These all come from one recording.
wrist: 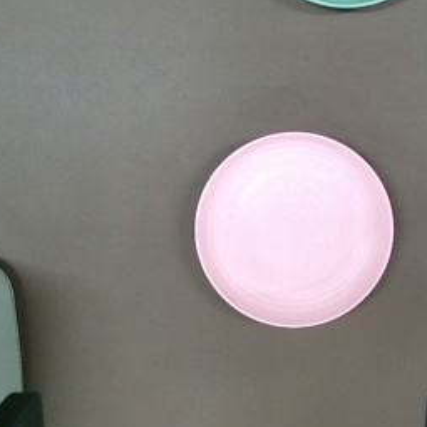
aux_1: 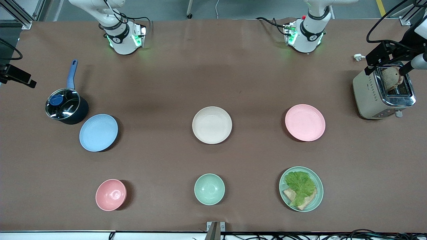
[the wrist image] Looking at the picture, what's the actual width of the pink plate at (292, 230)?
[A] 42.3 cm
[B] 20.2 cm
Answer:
[B] 20.2 cm
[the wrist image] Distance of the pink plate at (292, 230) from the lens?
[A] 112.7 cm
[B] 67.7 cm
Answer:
[B] 67.7 cm
